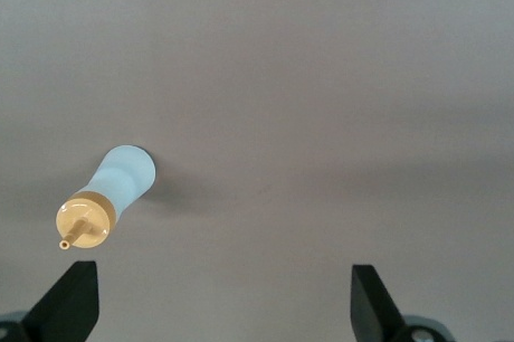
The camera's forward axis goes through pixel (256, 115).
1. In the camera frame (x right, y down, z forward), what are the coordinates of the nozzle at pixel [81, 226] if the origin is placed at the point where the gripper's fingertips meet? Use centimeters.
[-15.6, 4.5, 24.5]
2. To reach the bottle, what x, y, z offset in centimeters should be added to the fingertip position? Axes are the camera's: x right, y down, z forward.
[-13.8, 1.0, 31.8]
